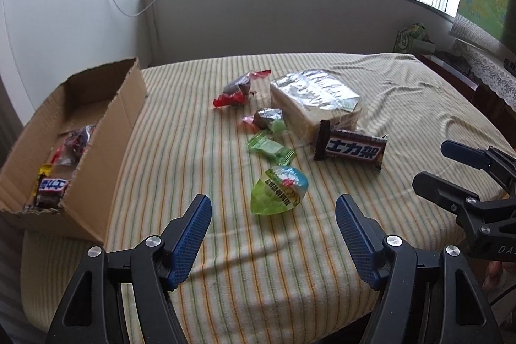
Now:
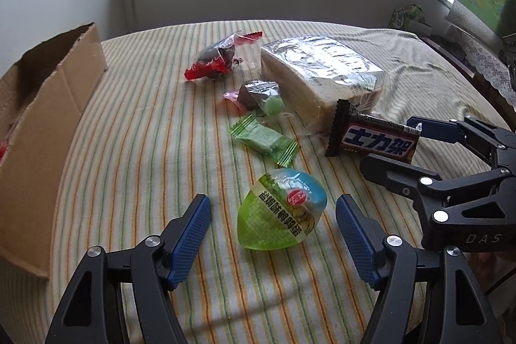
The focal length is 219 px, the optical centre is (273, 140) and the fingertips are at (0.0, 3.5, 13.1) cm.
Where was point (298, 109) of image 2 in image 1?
[295, 128]
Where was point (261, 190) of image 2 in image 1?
[266, 178]
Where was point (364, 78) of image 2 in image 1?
[344, 103]
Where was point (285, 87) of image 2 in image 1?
[287, 112]
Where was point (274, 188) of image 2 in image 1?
[274, 177]
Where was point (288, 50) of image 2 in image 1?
[289, 84]
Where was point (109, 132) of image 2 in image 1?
[158, 142]
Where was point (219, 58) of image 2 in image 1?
[239, 92]
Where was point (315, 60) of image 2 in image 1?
[308, 92]
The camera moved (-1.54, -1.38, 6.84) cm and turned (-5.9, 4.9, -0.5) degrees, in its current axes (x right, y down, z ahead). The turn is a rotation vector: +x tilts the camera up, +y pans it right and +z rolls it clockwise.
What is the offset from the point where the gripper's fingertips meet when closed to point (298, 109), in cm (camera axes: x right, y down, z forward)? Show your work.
Match in image 1: (295, 128)
Lens distortion: small
With the camera's turn undone = (295, 128) rotated by (5.9, -4.9, 0.5) degrees = (277, 105)
Shift in x = 277 - 298 = -21 px
Pixels from centre = 277 - 273 = 4 px
Depth = (focal length · move right - pixels from centre · move ahead) / shift = (219 · (-1.54) - 4 · 6.84) / (-21) = (-337.26 - 27.36) / (-21) = -364.62 / (-21) = 17.4 cm
Right of the camera = (x - centre x) · depth / focal length = (298 - 273) · 17.4 / 219 = 2.0 cm
Down from the camera = (y - centre y) · depth / focal length = (109 - 140) · 17.4 / 219 = -2.5 cm
From the fingertips = (right, down, depth) - fingertips = (2.0, -2.5, 17.4) - (0.0, 3.5, 13.1) = (2.0, -6.0, 4.3) cm
Would closing now pinch that exact spot? no
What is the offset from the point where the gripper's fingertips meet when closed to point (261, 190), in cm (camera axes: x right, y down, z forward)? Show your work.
Match in image 1: (266, 178)
Lens distortion: small
With the camera's turn undone = (266, 178) rotated by (5.9, -4.9, 0.5) degrees = (247, 155)
Shift in y = 155 - 190 = -35 px
Pixels from centre = 155 - 140 = 15 px
Depth = (focal length · move down - pixels from centre · move ahead) / shift = (219 · (-1.38) - 15 · 6.84) / (-35) = (-302.22 - 102.6) / (-35) = -404.82 / (-35) = 11.6 cm
Right of the camera = (x - centre x) · depth / focal length = (261 - 273) · 11.6 / 219 = -0.6 cm
Down from the camera = (y - centre y) · depth / focal length = (190 - 140) · 11.6 / 219 = 2.6 cm
From the fingertips = (right, down, depth) - fingertips = (-0.6, 2.6, 11.6) - (0.0, 3.5, 13.1) = (-0.6, -0.9, -1.5) cm
Would closing now pinch that exact spot? maybe
